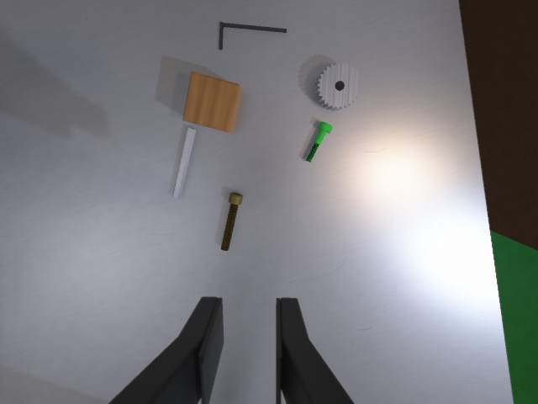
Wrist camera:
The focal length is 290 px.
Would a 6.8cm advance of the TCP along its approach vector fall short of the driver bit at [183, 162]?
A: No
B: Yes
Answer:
B
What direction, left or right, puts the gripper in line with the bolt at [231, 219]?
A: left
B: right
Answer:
A
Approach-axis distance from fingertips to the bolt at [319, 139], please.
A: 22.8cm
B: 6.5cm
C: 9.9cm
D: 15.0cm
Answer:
D
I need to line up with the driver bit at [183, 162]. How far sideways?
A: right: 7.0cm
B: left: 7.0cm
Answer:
B
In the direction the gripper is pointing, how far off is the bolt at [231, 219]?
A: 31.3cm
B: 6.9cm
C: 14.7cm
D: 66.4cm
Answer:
C
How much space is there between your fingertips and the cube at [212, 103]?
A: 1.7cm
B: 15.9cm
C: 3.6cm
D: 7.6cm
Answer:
B
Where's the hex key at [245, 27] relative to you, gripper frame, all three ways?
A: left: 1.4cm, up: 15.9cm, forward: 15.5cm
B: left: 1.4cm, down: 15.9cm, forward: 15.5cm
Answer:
A
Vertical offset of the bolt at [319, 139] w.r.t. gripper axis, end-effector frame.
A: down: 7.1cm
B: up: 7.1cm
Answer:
B
